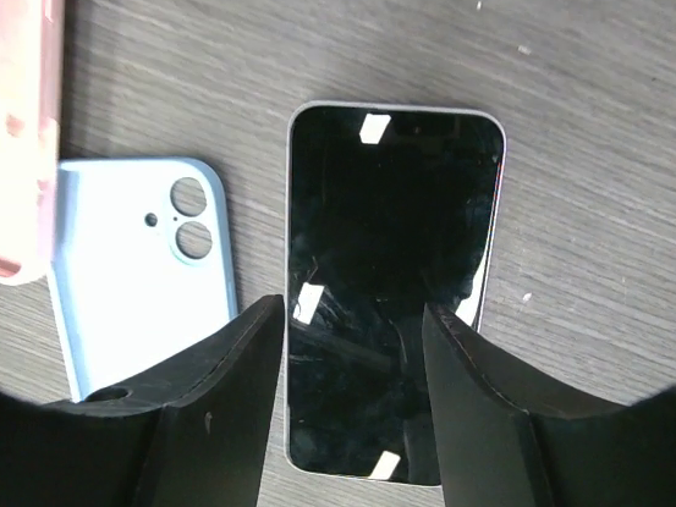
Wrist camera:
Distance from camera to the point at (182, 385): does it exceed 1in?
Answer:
Yes
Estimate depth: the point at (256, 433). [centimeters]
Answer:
11.8cm
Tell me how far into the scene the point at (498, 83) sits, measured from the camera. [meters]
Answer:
0.165m
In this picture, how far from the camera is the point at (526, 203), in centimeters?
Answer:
17.5cm
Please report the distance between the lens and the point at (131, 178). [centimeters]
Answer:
19.0cm
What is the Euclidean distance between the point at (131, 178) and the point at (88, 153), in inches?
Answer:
0.8in
